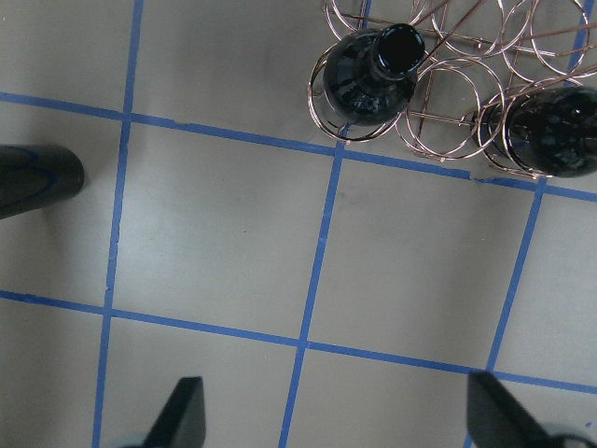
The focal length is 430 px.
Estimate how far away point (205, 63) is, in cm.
47.3
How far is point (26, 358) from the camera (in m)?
0.544
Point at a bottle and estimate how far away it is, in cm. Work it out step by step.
Pixel: (364, 98)
Opposite edges: (368, 29), (383, 123)
Apparent span = sqrt((383 - 368)^2 + (123 - 29)^2) = 95 px
Real span ≈ 6.8 cm
Distance from the camera = focal length * real span / apparent span = 430 * 6.8 / 95 = 30.8 cm
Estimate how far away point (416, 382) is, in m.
0.543
